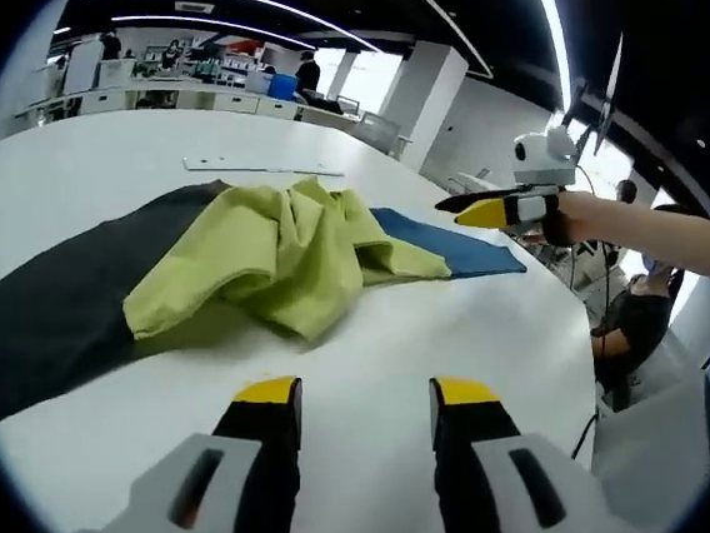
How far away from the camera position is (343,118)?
8.285 feet

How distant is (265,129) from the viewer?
62.6 cm

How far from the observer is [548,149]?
21.4 centimetres

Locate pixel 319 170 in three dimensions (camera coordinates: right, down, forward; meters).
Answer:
(-0.065, -0.174, 0.456)

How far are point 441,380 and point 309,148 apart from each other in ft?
2.00

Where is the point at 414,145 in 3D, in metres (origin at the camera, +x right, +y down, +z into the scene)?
(0.979, -2.016, 4.001)

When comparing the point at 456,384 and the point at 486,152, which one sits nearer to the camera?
the point at 456,384

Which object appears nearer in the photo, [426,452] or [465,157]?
[426,452]

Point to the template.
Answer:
(50, 312)

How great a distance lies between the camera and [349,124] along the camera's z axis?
8.639 feet

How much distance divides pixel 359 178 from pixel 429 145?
14.485 ft

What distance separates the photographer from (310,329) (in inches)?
6.08

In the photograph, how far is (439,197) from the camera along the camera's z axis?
0.67 m

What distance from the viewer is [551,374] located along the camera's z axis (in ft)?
0.73

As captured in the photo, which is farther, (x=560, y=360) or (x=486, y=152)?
(x=486, y=152)

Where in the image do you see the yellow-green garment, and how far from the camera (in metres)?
[275,257], 0.144 metres

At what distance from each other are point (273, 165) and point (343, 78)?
662.8 cm

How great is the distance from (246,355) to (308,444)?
2.38 inches

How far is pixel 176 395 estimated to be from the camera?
0.322ft
